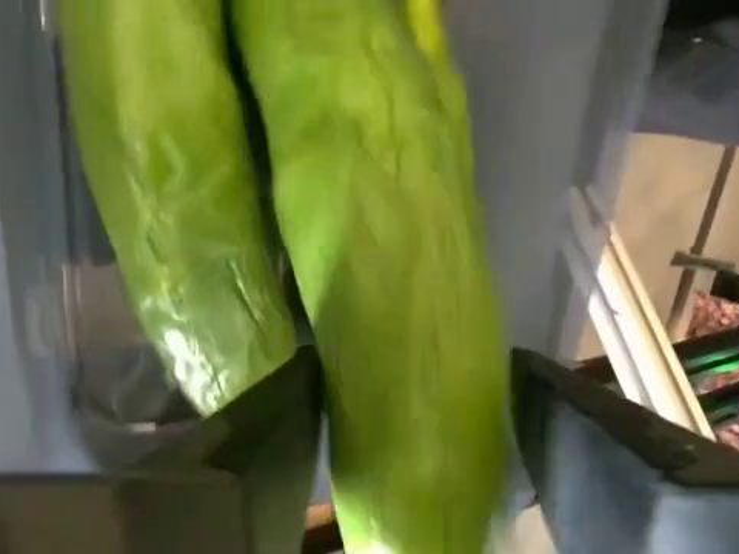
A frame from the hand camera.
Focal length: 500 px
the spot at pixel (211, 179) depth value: 11 centimeters
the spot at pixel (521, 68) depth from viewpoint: 21 centimeters
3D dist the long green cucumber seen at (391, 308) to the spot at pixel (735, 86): 27 centimeters
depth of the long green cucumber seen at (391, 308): 9 centimeters
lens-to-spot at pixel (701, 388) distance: 34 centimeters
